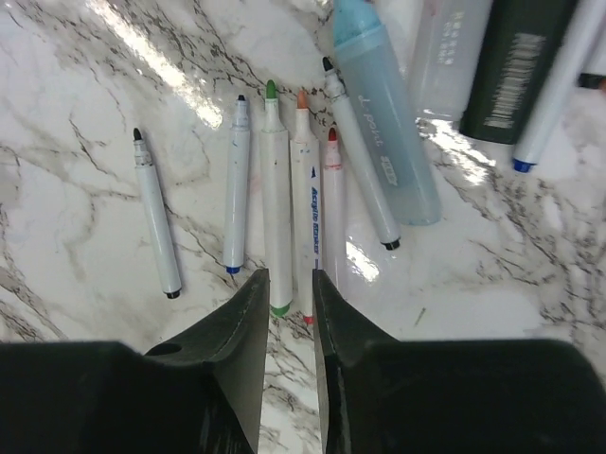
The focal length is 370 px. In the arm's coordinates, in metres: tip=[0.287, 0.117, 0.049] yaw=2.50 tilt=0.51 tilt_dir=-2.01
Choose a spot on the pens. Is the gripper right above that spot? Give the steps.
Pens: pixel (276, 218)
Where the gripper would land: (301, 242)
Offset right in the picture ~ -0.011 m
Offset up in the picture ~ 0.012 m
Picture right, in the arm's axes = (cos(yaw), sin(yaw)) = (cos(2.50), sin(2.50)) = (-0.801, 0.598)
Picture up, in the arm's axes = (-sin(yaw), cos(yaw)) = (-0.598, -0.801)
Move = offset right * picture right + offset up * picture up = -0.011 * (-0.801, 0.598) + 0.012 * (-0.598, -0.801) = (0.002, -0.016) m
New position = tip + move = (0.287, 0.117) + (0.002, -0.016) = (0.289, 0.101) m
Length of the move = sqrt(0.002**2 + (-0.016)**2) = 0.016 m
Lined up (within 0.02 m)? 0.016 < 0.02, so yes
